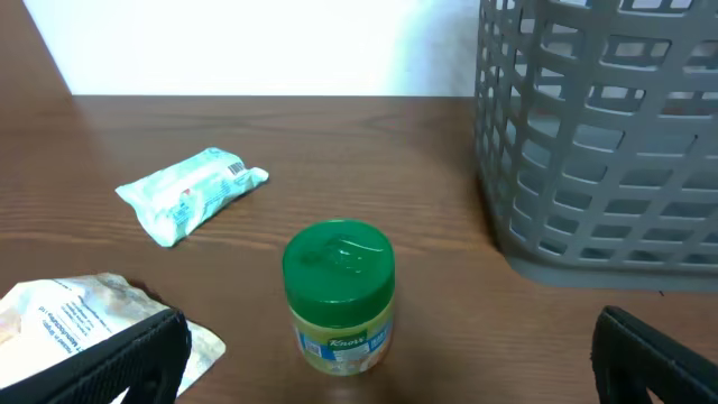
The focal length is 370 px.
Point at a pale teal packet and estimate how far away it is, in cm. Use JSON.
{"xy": [192, 193], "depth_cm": 34.8}
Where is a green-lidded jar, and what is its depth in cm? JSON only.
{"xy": [338, 294], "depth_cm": 19.4}
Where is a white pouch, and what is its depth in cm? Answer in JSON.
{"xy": [67, 320], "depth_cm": 22.0}
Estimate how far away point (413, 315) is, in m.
0.278
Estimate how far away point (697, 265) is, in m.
0.254
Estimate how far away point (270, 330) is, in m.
0.269
